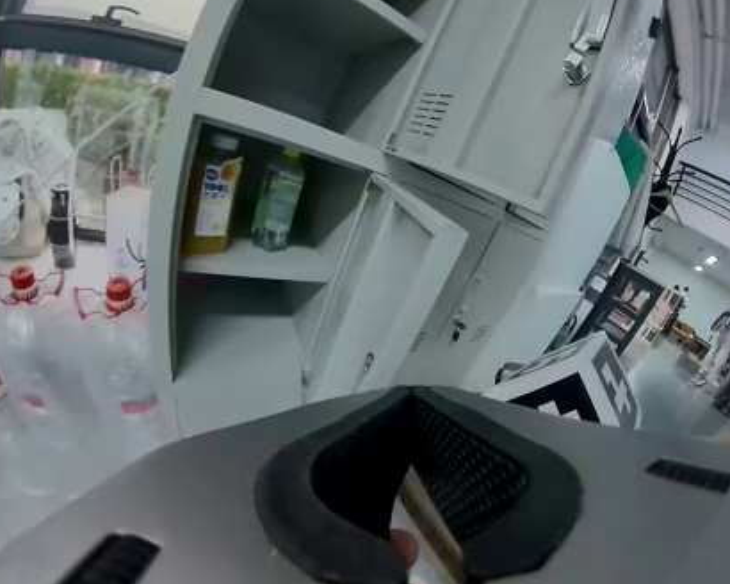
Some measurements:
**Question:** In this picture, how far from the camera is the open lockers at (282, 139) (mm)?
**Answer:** Approximately 290 mm

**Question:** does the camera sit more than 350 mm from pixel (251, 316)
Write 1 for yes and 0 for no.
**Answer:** 1

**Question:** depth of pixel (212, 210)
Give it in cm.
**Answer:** Approximately 37 cm

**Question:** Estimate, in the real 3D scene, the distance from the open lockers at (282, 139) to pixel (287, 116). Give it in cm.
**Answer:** Approximately 3 cm

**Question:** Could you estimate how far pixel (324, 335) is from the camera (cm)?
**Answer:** Approximately 51 cm

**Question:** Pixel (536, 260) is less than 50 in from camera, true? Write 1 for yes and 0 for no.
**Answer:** 1

